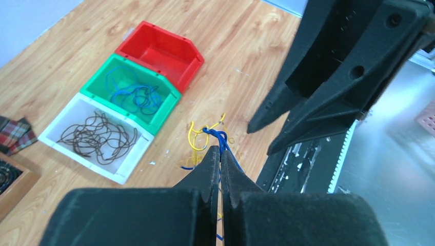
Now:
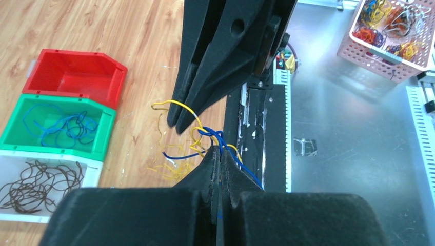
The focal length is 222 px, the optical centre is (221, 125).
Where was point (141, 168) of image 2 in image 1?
[184, 156]
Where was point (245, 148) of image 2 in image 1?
[286, 176]
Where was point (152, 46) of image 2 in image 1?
[232, 48]
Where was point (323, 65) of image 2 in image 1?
[395, 125]
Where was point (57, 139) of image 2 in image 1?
[123, 100]
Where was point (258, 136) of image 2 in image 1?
[303, 169]
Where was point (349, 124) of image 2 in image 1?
[404, 195]
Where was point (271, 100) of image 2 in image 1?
[328, 139]
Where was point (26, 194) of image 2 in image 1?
[85, 139]
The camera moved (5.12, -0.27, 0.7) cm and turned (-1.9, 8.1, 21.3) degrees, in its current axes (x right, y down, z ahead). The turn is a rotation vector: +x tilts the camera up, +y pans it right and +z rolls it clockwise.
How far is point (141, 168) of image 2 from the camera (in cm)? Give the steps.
Match in image 1: (184, 156)
Lens distortion: small
Corrected for the turn = (184, 156) rotated by (1.9, -8.1, -21.3) degrees = (165, 167)
Disparity in x = 165 - 141 = 24 px
Pixels from centre = 165 - 221 = -56 px
Depth = (focal length × move right - pixels from centre × move ahead) / disparity = (222 × 5.12 - (-56) × 0.7) / 24 = (1136.64 - (-39.2)) / 24 = 1175.84 / 24 = 49.0 cm
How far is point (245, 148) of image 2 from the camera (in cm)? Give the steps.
Match in image 1: (286, 176)
Lens distortion: small
Corrected for the turn = (286, 176) rotated by (1.9, -8.1, -21.3) degrees = (266, 147)
Disparity in x = 266 - 245 = 21 px
Pixels from centre = 266 - 221 = 45 px
Depth = (focal length × move right - pixels from centre × move ahead) / disparity = (222 × 5.12 - 45 × 0.7) / 21 = (1136.64 - 31.5) / 21 = 1105.14 / 21 = 52.6 cm
